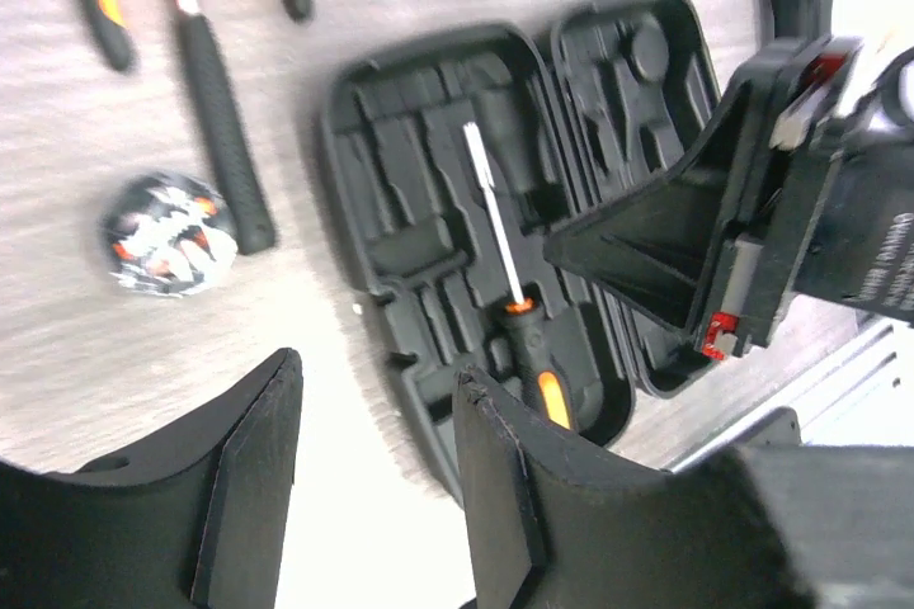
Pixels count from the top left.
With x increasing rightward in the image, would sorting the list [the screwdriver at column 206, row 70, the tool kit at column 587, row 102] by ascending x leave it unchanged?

yes

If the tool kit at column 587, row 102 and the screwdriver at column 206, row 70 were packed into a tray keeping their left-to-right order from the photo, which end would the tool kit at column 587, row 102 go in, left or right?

right

